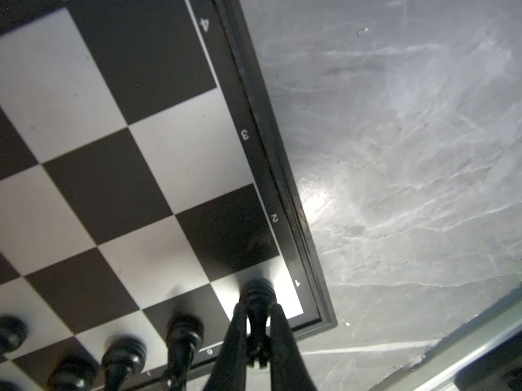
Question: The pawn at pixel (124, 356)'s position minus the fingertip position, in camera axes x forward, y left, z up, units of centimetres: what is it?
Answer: (1.2, 6.4, -2.4)

